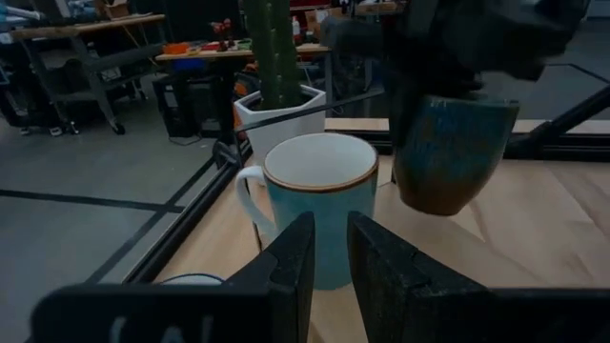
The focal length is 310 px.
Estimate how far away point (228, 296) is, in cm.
3.5
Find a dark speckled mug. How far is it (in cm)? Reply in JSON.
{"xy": [453, 151], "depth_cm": 24.2}
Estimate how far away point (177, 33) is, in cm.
328.4
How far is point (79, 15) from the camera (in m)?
3.13
